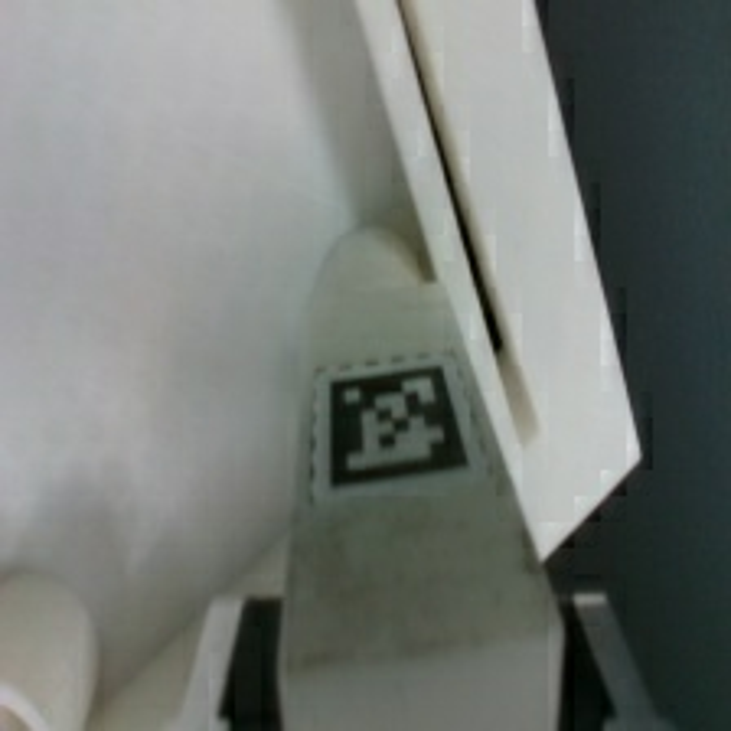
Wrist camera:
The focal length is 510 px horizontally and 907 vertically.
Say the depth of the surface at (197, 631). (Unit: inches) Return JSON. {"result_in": 5.9}
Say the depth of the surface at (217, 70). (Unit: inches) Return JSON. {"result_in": 4.8}
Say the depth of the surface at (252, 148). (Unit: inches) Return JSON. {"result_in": 5.0}
